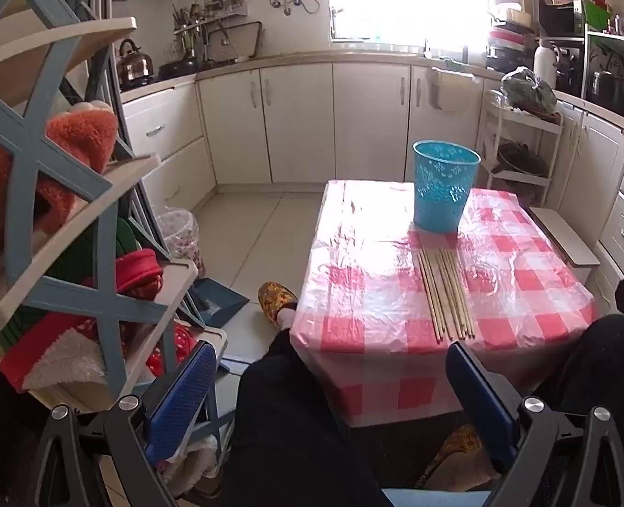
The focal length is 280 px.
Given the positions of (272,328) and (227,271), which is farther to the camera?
(227,271)

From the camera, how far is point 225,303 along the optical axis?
97.8 centimetres

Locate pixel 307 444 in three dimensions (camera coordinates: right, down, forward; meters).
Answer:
(-0.008, 0.218, 0.274)

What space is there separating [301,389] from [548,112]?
4.458ft

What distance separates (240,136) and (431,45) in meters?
1.352

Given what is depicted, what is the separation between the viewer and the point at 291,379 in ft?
1.224

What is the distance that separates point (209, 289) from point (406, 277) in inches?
32.29

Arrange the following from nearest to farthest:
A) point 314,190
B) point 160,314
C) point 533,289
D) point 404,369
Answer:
point 160,314 → point 404,369 → point 533,289 → point 314,190

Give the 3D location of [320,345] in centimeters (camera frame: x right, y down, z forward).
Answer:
(1.0, 11.5, 34.5)

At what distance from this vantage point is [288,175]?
1560mm

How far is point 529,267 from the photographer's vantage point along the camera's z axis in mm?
421

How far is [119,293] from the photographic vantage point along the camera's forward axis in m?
0.240

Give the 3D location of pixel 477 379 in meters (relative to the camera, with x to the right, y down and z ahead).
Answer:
(0.055, 0.042, 0.077)

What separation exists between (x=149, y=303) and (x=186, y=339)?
157 millimetres

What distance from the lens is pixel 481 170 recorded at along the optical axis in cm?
119.7

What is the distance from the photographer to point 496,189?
110.9cm

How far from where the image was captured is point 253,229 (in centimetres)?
138.3

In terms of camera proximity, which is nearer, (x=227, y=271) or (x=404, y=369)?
(x=404, y=369)

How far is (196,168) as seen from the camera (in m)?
1.445

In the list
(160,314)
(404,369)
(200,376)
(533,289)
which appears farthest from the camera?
(533,289)

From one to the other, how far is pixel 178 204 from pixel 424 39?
175.9 centimetres

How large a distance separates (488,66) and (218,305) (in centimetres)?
197.1

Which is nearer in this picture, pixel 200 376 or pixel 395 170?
pixel 200 376
